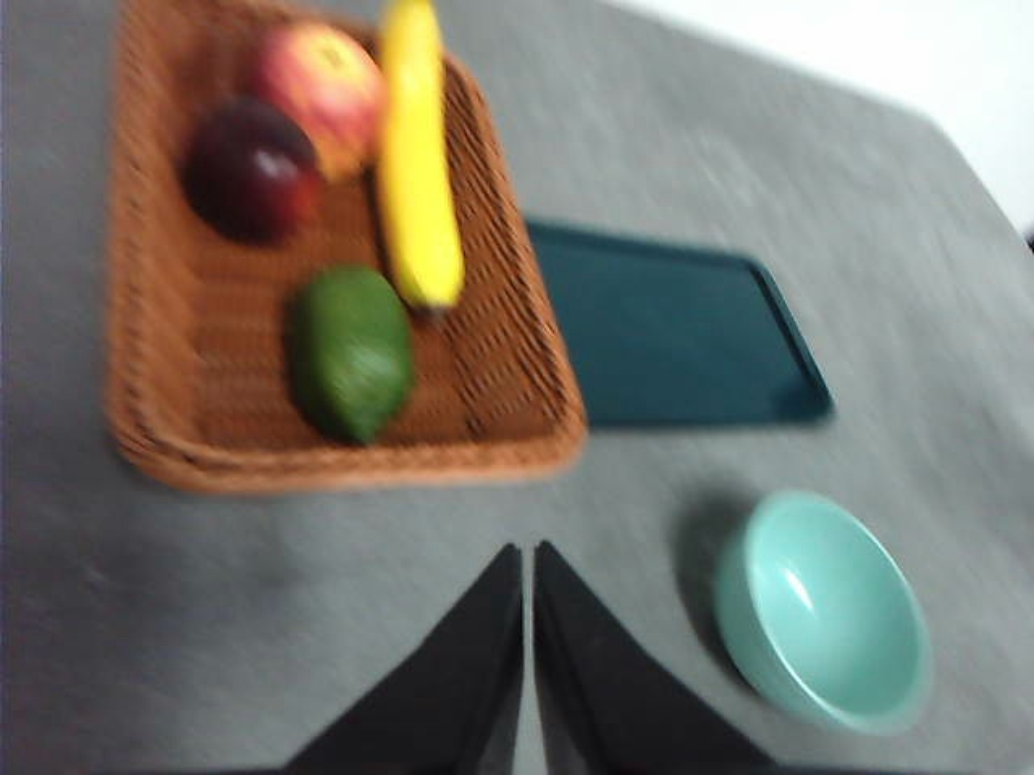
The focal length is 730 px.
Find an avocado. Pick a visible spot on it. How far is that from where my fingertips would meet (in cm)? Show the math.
Where the fingertips would meet: pixel (534, 564), depth ≈ 12.3 cm
Avocado: pixel (351, 354), depth ≈ 31.0 cm
Ahead = object depth − fingertip depth = 31.0 − 12.3 = 18.7 cm
Right of the fingertips ≈ -7.6 cm
Down from the fingertips ≈ -4.4 cm
Straight-line distance = √(ahead² + right² + down²) = √(18.7² + (-7.6)² + (-4.4)²) = 20.7 cm
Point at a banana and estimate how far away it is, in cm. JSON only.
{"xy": [416, 154], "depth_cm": 40.2}
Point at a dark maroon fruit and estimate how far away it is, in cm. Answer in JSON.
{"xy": [251, 167], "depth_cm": 33.3}
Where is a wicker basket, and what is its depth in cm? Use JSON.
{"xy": [160, 323], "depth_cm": 28.6}
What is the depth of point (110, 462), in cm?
29.9
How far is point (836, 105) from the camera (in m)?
0.92
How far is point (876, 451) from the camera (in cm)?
56.5
